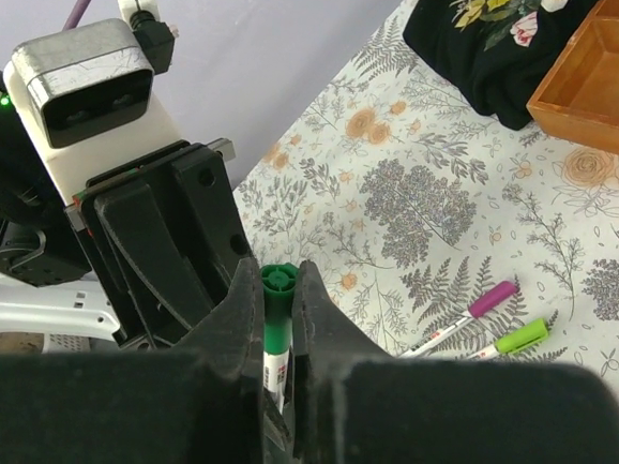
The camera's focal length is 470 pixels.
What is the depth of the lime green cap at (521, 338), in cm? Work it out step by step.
True span ≈ 4.0 cm
Edges: (498, 351), (546, 326)
Apparent span = √((546 - 498)² + (351 - 326)²) = 54 px
Depth = focal length × true span / apparent span = 470 × 4.0 / 54 = 34.8 cm
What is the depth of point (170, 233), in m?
0.20
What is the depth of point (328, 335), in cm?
8.4
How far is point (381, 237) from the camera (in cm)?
50.2
